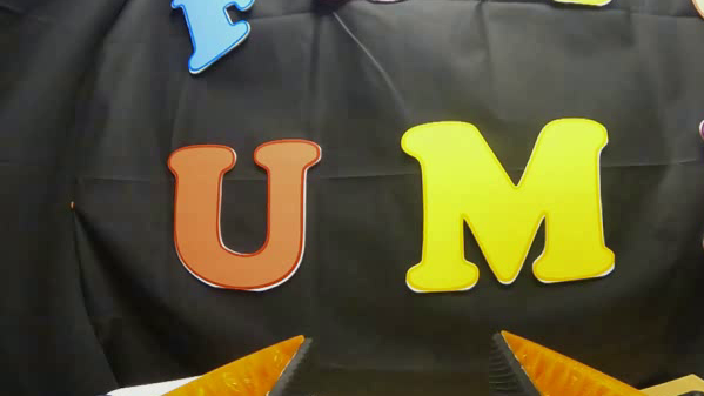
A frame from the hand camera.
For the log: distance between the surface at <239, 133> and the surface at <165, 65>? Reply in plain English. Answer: In the real scene, the surface at <239, 133> and the surface at <165, 65> are separated by 12.2 inches, point to point.
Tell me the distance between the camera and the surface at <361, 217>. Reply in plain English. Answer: The surface at <361, 217> appears at a camera distance of 23.5 inches.
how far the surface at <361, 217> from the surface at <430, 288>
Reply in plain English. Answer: Between the surface at <361, 217> and the surface at <430, 288>, the distance is 6.6 inches.
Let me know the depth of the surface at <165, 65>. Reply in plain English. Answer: The depth of the surface at <165, 65> is 29.0 inches.
